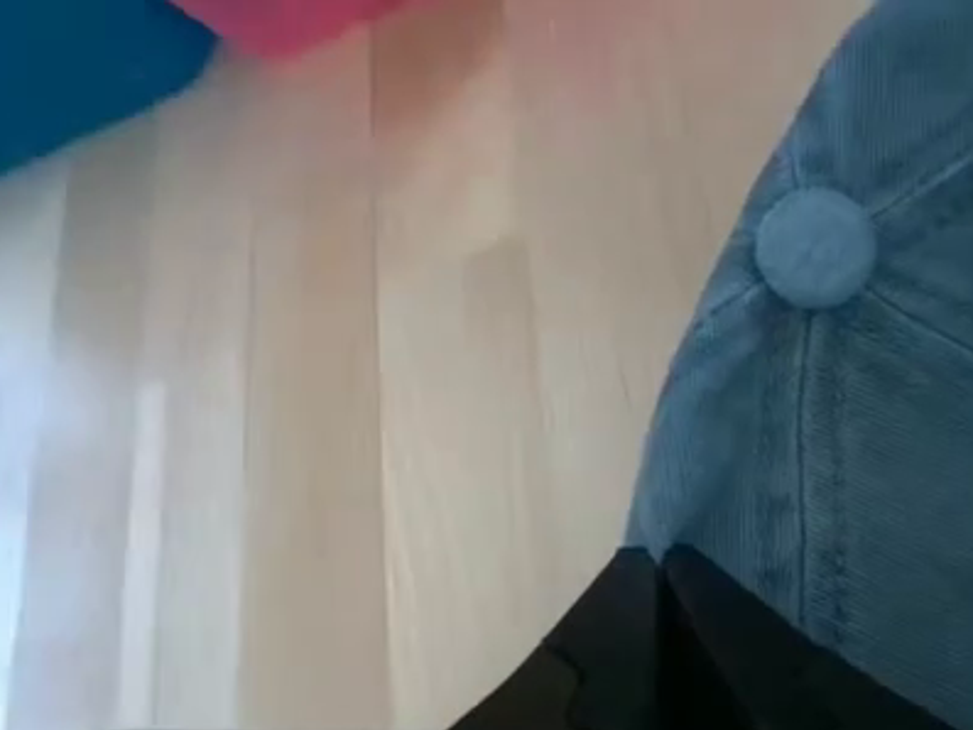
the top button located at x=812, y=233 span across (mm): 20
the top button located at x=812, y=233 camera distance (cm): 12.6
